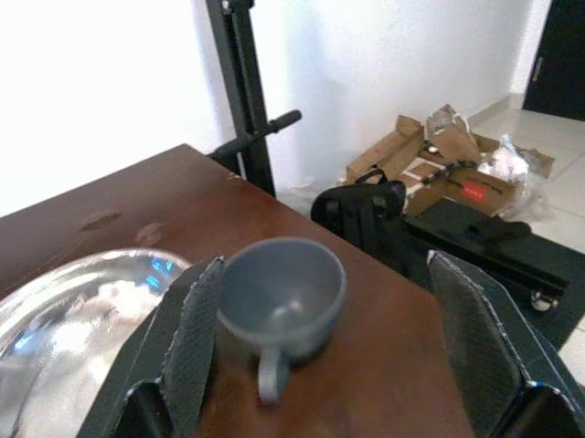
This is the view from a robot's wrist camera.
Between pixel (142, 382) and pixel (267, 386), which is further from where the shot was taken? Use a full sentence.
Comparing pixel (267, 386) with pixel (142, 382), the object at greater depth is pixel (267, 386).

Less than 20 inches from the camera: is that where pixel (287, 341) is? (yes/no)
Yes

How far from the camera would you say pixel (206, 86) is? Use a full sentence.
From the viewpoint of this photo, pixel (206, 86) is 36 inches away.

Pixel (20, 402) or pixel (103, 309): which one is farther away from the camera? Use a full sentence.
Of pixel (20, 402) and pixel (103, 309), the one farther from the camera is pixel (103, 309).

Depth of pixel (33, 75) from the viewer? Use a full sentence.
The distance between the lens and pixel (33, 75) is 27 inches.

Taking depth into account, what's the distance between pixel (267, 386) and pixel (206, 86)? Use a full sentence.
Between pixel (267, 386) and pixel (206, 86), the distance is 33 inches.

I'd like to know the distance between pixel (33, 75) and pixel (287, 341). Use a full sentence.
Pixel (33, 75) and pixel (287, 341) are 29 inches apart.

